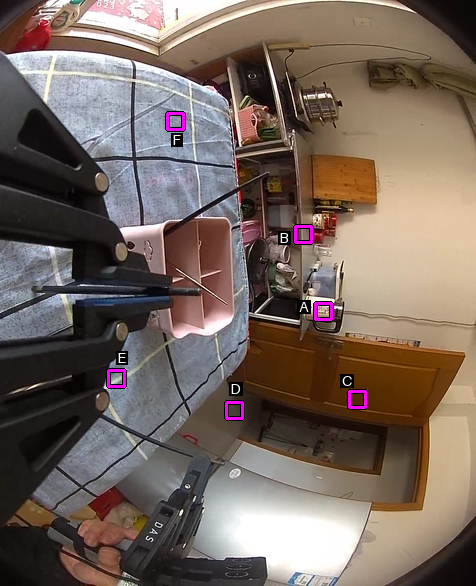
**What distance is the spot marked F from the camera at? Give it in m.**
about 0.34 metres

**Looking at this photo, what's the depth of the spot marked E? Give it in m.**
about 0.32 metres

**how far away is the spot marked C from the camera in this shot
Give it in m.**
about 1.36 metres

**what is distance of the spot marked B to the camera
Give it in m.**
about 1.15 metres

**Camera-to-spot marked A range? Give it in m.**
about 1.20 metres

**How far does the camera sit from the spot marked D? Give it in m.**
about 2.36 metres

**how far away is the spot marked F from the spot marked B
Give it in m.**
about 0.96 metres

